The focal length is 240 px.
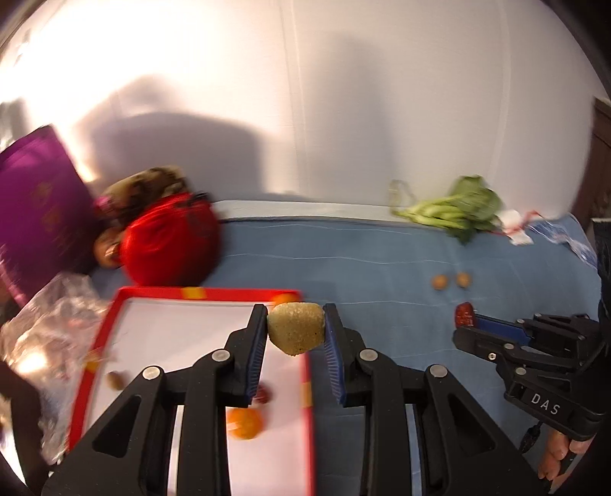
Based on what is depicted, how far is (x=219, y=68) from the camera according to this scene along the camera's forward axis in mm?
289

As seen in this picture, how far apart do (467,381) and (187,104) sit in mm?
592

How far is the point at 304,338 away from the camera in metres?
0.105

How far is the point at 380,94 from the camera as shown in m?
0.291

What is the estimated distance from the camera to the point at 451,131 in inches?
11.82

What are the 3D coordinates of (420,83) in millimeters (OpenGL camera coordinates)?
(200, 263, -261)

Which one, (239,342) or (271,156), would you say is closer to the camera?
(239,342)

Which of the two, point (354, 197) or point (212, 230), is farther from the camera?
point (354, 197)

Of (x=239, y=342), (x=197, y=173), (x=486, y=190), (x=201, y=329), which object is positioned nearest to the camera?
(x=239, y=342)

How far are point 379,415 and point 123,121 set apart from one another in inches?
23.48

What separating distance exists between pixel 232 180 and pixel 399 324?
386mm

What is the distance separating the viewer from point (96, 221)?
0.353m

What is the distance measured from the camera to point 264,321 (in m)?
0.107

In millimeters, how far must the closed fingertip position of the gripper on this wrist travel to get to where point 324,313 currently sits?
26

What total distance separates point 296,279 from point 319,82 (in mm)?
302

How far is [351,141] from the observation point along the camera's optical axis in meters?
0.357

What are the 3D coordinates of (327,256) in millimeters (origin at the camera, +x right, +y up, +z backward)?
(49, -9, -340)

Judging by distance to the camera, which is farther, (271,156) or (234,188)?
(234,188)

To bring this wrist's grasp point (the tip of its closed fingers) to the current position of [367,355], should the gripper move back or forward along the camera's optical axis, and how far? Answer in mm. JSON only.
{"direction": "back", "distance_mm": 56}

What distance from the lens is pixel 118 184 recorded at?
285 millimetres

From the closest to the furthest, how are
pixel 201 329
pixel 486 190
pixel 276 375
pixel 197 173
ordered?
1. pixel 276 375
2. pixel 201 329
3. pixel 486 190
4. pixel 197 173

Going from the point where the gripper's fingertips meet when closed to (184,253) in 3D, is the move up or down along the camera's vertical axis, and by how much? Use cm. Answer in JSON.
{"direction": "up", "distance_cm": 3.2}

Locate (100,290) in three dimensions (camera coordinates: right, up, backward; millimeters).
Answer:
(-353, -73, -319)

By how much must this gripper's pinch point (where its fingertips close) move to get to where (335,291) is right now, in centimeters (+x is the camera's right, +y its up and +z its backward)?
(5.3, -1.7, -16.7)

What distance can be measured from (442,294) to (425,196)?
0.697ft

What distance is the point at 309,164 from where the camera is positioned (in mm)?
399

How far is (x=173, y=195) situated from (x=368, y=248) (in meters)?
0.327
